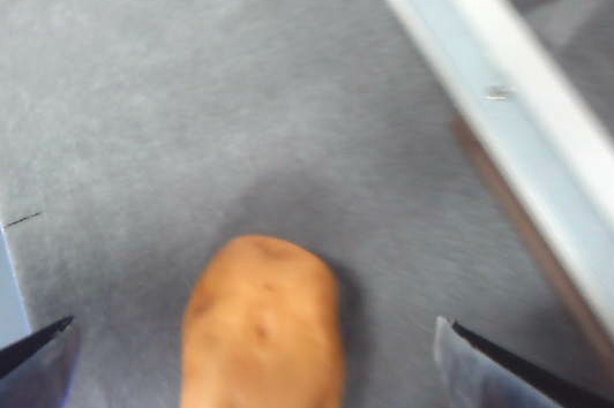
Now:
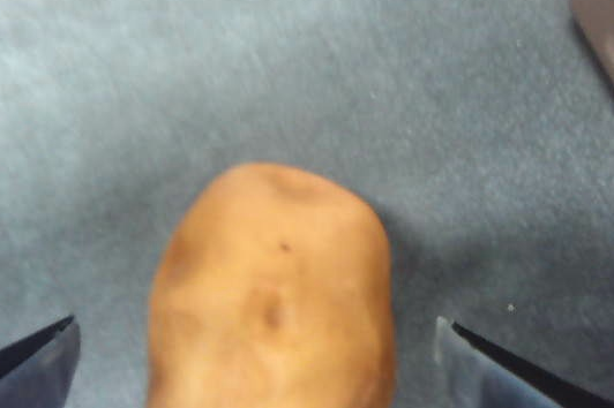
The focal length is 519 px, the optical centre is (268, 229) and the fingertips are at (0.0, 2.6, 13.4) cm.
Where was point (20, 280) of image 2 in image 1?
[83, 320]
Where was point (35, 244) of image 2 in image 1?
[94, 294]
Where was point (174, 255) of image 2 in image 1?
[198, 295]
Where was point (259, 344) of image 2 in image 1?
[254, 349]
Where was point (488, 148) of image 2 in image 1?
[406, 220]
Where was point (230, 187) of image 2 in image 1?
[233, 250]
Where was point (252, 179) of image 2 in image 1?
[247, 244]
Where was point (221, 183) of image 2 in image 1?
[226, 248]
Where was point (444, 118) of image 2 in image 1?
[376, 200]
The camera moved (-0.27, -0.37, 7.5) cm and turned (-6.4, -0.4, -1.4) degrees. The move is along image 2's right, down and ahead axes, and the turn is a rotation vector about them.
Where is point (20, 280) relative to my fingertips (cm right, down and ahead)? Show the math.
Match in image 1: (83, 320)
Lens distortion: small
Corrected for the turn = (83, 320) rotated by (6.4, 0.4, 1.4) degrees = (88, 257)
Shift in x = 88 - 20 = 68 px
Pixels from centre = 88 - 268 = -180 px
Depth = (focal length × move right - pixels from centre × move ahead) / shift = (519 × (-0.27) - (-180) × 7.5) / 68 = (-140.13 - (-1350)) / 68 = 1209.87 / 68 = 17.8 cm
Right of the camera = (x - centre x) × depth / focal length = (20 - 268) × 17.8 / 519 = -8.5 cm
Down from the camera = (y - centre y) × depth / focal length = (280 - 229) × 17.8 / 519 = 1.7 cm
From the fingertips = (right, down, depth) - fingertips = (-8.5, 1.7, 17.8) - (0.0, 2.6, 13.4) = (-8.5, -0.9, 4.4) cm
Between the fingers? no
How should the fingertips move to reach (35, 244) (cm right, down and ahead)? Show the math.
Match in image 1: (94, 294)
Lens distortion: small
Corrected for the turn = (94, 294) rotated by (6.4, 0.4, 1.4) degrees = (98, 231)
Shift in x = 98 - 35 = 63 px
Pixels from centre = 98 - 268 = -170 px
Depth = (focal length × move right - pixels from centre × move ahead) / shift = (519 × (-0.27) - (-170) × 7.5) / 63 = (-140.13 - (-1275)) / 63 = 1134.87 / 63 = 18.0 cm
Right of the camera = (x - centre x) × depth / focal length = (35 - 268) × 18.0 / 519 = -8.1 cm
Down from the camera = (y - centre y) × depth / focal length = (244 - 229) × 18.0 / 519 = 0.5 cm
From the fingertips = (right, down, depth) - fingertips = (-8.1, 0.5, 18.0) - (0.0, 2.6, 13.4) = (-8.1, -2.1, 4.6) cm
Between the fingers? no
